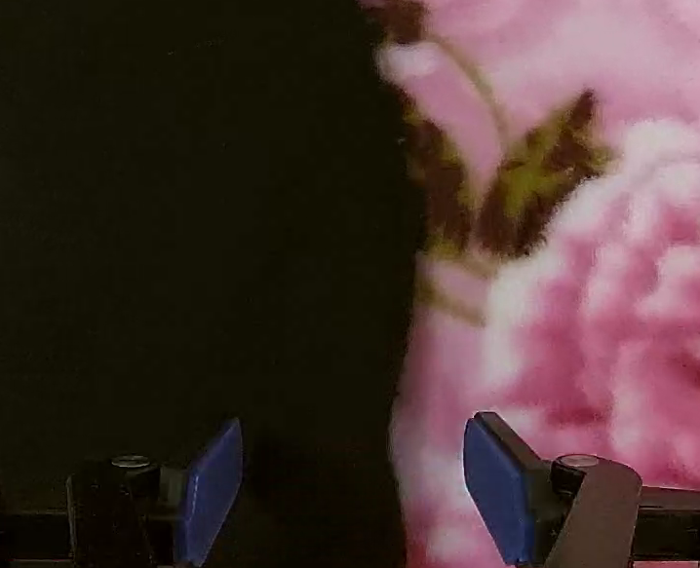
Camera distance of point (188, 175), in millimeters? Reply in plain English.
Estimated at 230 mm.
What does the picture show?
A gripper with two blue-padded fingers is open above a plain dark area beside pink floral fabric.
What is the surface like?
It is plain and very dark on the left, with a pink floral pattern on the right.
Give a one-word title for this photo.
Gripper
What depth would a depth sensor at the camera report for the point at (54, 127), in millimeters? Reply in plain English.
That's 255 mm.
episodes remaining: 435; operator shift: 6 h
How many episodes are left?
435 episodes
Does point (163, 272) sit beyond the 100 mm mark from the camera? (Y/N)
Y
